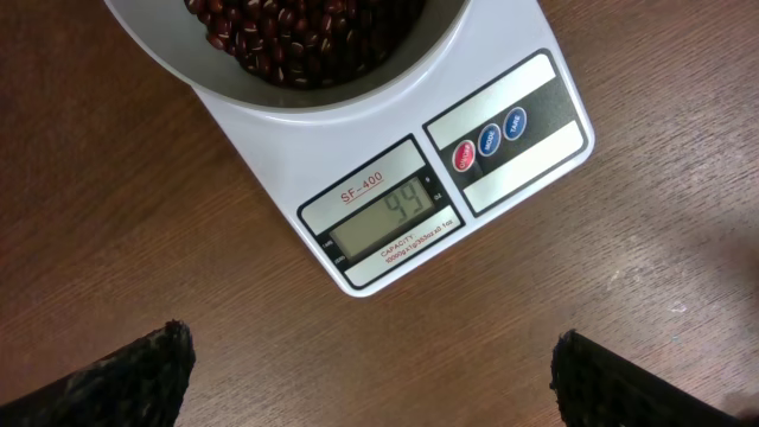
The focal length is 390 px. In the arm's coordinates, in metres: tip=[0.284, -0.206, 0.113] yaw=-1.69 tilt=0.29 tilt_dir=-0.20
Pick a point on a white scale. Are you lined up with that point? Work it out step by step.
White scale: pixel (391, 167)
Spot straight below the gripper: (374, 245)
Offset right in the image: about 0.008 m
Offset up in the image: about 0.040 m
Image right, in the arm's axes = (cos(yaw), sin(yaw)) = (cos(-1.69), sin(-1.69)) = (-0.119, -0.993)
Image up, in the arm's axes = (-sin(yaw), cos(yaw)) = (0.993, -0.119)
Move = offset right * image right + offset up * image up = 0.008 * (-0.119, -0.993) + 0.040 * (0.993, -0.119) = (0.039, -0.013) m
Target = tip + move = (0.284, -0.206) + (0.039, -0.013) = (0.323, -0.219) m
Distance to move = sqrt(0.039^2 + (-0.013)^2) = 0.041 m
Lined up (within 0.02 m)? 0.041 >= 0.02, so no
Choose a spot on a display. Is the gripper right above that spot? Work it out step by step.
Display: pixel (394, 211)
Spot straight below the gripper: (374, 245)
Offset right in the image: about 0.010 m
Offset up in the image: about 0.018 m
Image right, in the arm's axes = (cos(yaw), sin(yaw)) = (cos(-1.69), sin(-1.69)) = (-0.119, -0.993)
Image up, in the arm's axes = (-sin(yaw), cos(yaw)) = (0.993, -0.119)
Move = offset right * image right + offset up * image up = 0.010 * (-0.119, -0.993) + 0.018 * (0.993, -0.119) = (0.017, -0.012) m
Target = tip + move = (0.284, -0.206) + (0.017, -0.012) = (0.301, -0.218) m
Distance to move = sqrt(0.017^2 + (-0.012)^2) = 0.021 m
Lined up (within 0.02 m)? 0.021 >= 0.02, so no
